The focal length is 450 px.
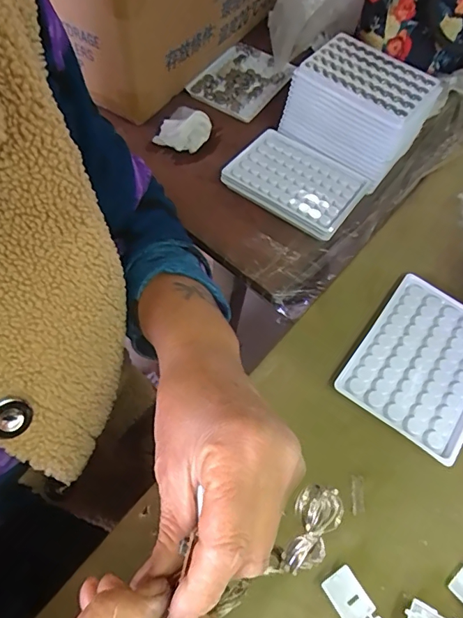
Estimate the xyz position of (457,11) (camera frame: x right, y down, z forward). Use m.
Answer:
(0.256, -0.336, 0.513)

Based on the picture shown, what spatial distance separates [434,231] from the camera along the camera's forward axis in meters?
0.427

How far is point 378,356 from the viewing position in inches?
13.65

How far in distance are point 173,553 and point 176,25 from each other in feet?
1.548

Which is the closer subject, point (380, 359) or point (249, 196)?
point (380, 359)

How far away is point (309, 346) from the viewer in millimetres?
348

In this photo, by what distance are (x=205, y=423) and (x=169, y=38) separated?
42.0cm

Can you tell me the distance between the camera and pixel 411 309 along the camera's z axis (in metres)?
0.368

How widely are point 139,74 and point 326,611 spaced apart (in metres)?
0.480

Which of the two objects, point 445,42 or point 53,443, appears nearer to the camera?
point 53,443

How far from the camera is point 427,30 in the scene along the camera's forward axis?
51.2cm

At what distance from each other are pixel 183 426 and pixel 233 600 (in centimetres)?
8.1

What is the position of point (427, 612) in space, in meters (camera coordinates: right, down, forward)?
(0.113, 0.176, 0.262)

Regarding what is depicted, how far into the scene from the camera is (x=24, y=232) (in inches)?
9.17

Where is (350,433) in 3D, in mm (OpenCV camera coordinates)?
(83, 87, 318)

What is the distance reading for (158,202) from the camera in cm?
37.3

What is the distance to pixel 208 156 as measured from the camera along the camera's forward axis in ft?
1.625

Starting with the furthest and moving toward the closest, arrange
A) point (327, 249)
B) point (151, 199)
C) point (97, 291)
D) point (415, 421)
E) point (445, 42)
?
point (445, 42) > point (327, 249) > point (151, 199) > point (415, 421) > point (97, 291)

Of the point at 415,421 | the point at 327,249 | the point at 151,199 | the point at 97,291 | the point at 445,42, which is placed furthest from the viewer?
the point at 445,42

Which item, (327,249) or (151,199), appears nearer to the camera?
(151,199)

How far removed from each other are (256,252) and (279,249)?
0.077 ft

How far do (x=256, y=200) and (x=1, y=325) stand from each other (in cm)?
28.9

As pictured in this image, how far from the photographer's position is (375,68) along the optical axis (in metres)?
0.461
